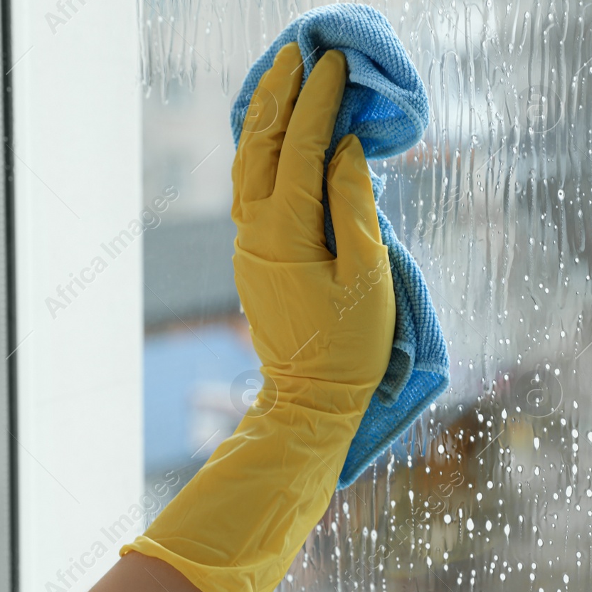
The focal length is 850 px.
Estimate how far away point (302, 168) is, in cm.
44.9
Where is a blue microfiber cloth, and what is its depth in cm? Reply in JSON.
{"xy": [381, 134], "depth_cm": 46.1}
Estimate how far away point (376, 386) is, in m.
0.461
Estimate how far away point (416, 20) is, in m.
0.549
